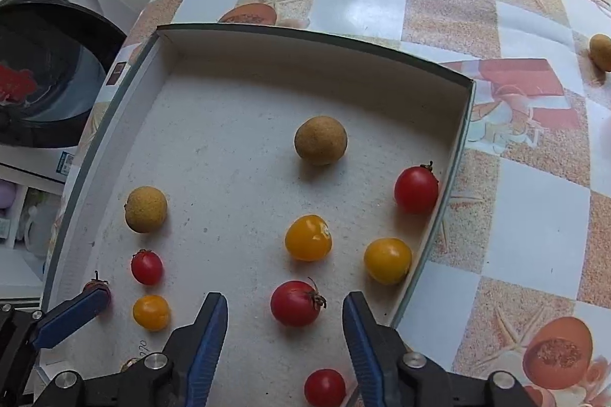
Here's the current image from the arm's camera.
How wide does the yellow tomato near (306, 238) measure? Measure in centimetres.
2.1
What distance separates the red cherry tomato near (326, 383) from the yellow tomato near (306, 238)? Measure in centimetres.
6.9
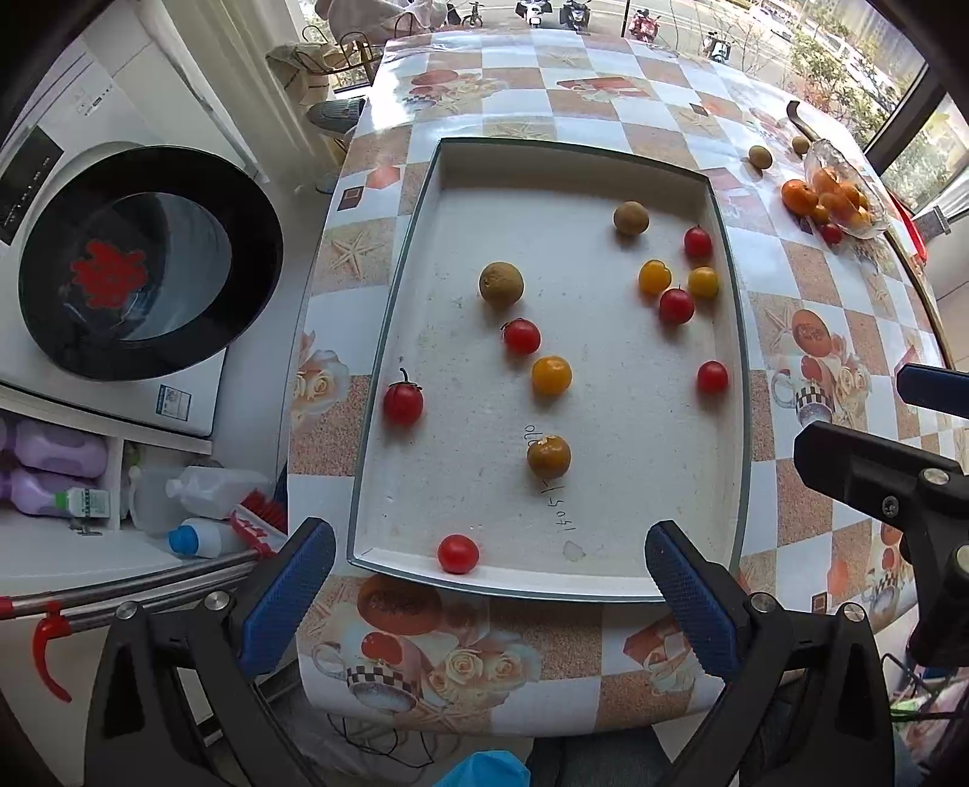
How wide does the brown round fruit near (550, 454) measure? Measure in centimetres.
2.3
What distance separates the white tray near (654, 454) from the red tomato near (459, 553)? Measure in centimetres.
12.4
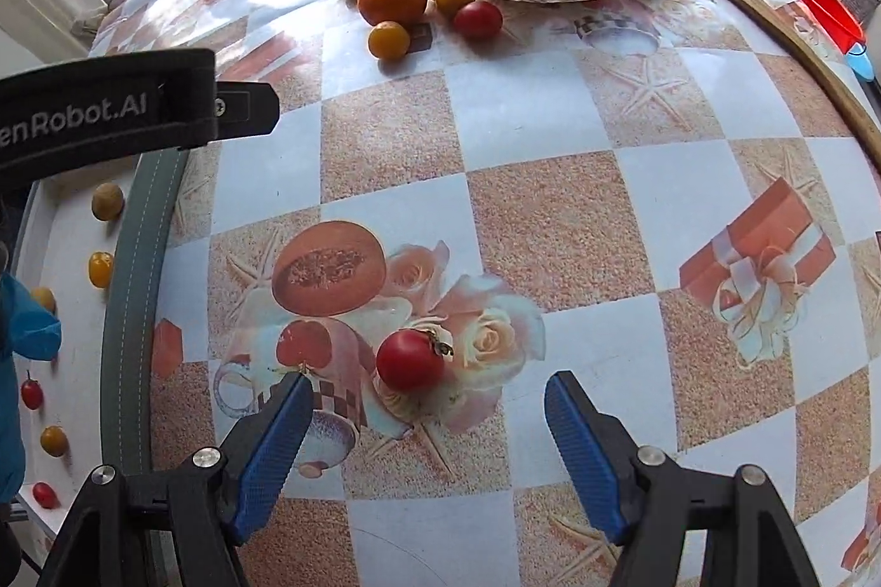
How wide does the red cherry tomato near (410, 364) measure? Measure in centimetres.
2.2
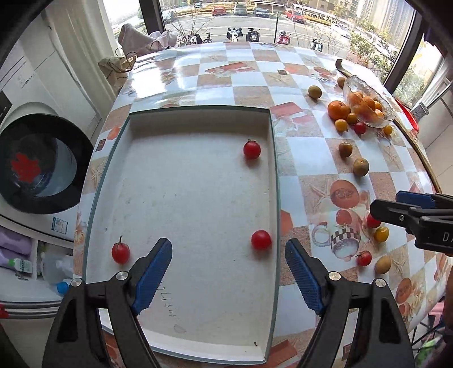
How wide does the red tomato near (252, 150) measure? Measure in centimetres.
2.1
